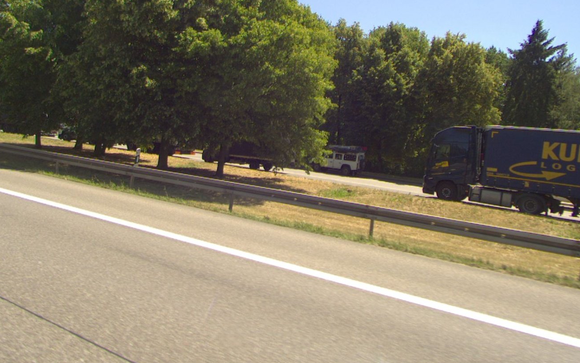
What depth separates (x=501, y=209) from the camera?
798 inches

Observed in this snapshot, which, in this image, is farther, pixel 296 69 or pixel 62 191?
pixel 296 69

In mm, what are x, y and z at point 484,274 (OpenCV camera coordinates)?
(3471, 1587, 8087)

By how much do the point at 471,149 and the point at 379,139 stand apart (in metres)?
17.6

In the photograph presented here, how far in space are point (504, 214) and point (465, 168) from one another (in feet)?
13.1

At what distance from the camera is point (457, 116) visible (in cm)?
3717

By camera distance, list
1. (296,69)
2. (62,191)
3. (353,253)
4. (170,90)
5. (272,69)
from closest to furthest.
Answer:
(353,253), (62,191), (272,69), (296,69), (170,90)

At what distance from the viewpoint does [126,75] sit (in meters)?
18.6

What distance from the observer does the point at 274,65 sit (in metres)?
18.5

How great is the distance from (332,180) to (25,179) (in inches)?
797

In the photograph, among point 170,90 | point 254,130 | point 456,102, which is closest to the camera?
point 254,130

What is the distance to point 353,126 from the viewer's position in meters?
40.2

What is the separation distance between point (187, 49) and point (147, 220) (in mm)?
10904

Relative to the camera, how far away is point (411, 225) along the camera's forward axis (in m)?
9.69

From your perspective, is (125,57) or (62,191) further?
(125,57)

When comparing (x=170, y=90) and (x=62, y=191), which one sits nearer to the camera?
(x=62, y=191)

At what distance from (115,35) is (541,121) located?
61955 mm

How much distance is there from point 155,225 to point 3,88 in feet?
78.0

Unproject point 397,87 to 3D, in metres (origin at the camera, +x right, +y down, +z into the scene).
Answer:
(9.30, -7.80, 38.04)

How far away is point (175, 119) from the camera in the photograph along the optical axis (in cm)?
1834

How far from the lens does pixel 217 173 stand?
2296 centimetres

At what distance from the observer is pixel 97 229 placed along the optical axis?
7.36m

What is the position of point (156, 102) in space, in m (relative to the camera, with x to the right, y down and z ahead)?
(-5.88, -3.35, 18.91)
